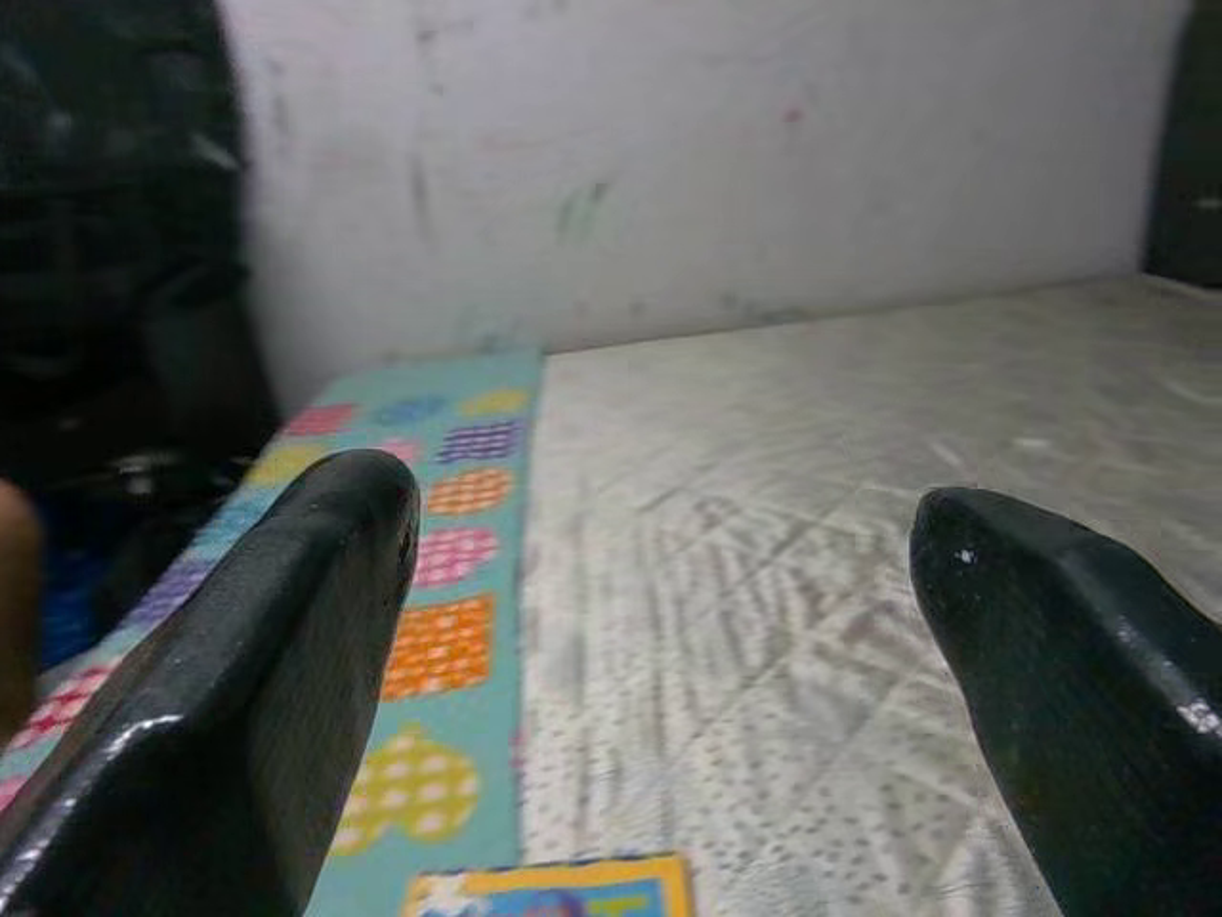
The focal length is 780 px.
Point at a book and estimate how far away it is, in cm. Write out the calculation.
Location: (646, 887)
Edges: (411, 885), (686, 885)
Size in the image = 686 - 411 = 275 px
Actual size ~ 17.9 cm
Depth = focal length * actual size / size in the image = 780 * 17.9 / 275 = 50.8 cm
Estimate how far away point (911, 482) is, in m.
0.908
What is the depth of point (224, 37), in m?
1.316
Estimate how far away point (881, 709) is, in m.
0.599
